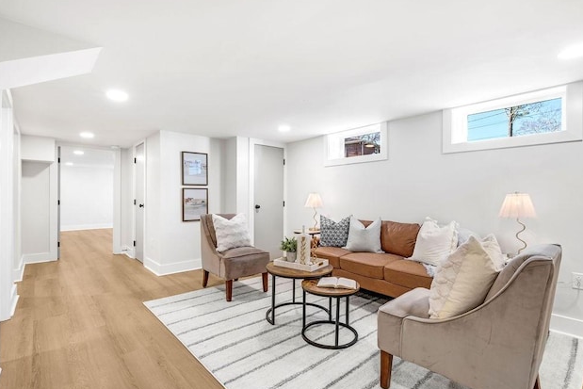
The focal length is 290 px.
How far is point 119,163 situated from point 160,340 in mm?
4812

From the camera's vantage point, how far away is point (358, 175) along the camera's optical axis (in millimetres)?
4314

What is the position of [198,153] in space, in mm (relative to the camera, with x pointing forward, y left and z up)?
(4939, 1574, 684)

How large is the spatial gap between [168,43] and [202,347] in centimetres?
226

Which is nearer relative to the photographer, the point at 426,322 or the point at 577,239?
the point at 426,322

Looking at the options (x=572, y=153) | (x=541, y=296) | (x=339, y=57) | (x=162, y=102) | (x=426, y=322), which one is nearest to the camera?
(x=541, y=296)

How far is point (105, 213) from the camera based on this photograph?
1045 cm

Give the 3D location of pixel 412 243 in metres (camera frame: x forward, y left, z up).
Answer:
(3.35, -1.40, -0.57)

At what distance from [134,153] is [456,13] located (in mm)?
5709

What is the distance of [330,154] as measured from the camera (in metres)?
4.79

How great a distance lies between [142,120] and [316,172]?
8.88 feet

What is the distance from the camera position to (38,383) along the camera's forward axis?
6.23ft

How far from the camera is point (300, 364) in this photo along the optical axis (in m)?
2.07

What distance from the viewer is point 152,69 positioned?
2343 millimetres

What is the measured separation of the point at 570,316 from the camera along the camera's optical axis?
2542 millimetres

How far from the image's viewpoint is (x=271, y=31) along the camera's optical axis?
180cm

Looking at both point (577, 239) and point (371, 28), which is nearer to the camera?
point (371, 28)

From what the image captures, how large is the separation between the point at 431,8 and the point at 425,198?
7.89 ft

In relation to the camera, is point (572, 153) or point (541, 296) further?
point (572, 153)

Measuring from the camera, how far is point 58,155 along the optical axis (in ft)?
18.4

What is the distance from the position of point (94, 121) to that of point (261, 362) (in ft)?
12.4

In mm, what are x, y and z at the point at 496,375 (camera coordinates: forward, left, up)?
(1416, -1010, -889)

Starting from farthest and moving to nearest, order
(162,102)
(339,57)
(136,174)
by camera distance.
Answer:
1. (136,174)
2. (162,102)
3. (339,57)
